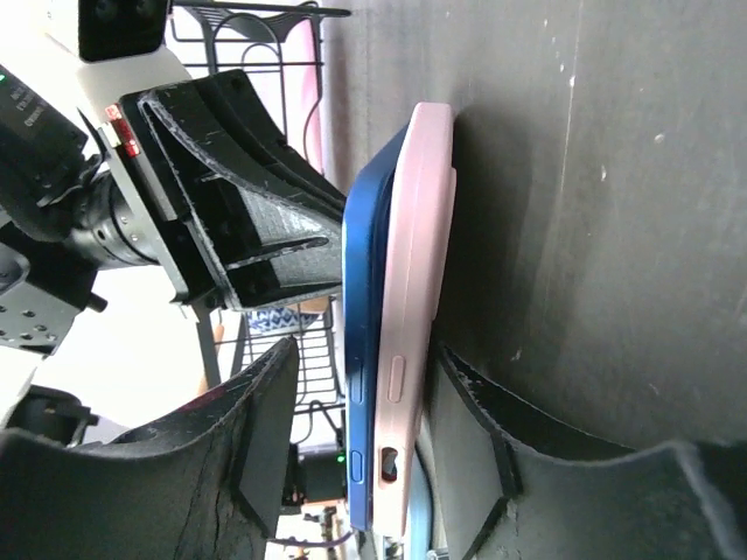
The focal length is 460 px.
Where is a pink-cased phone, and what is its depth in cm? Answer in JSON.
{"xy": [424, 187], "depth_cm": 9.9}
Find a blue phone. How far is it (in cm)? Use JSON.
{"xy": [369, 198], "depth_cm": 10.6}
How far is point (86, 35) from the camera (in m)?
0.170
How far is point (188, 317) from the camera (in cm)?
20.6
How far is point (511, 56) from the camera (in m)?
0.109
